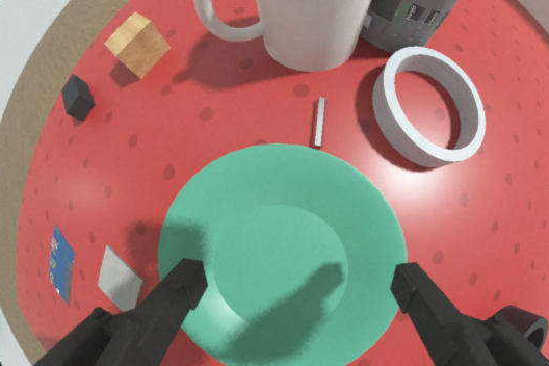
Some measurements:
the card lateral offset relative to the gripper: 0.241 meters left.
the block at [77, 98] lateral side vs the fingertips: Left.
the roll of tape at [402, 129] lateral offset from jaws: 0.062 meters right.
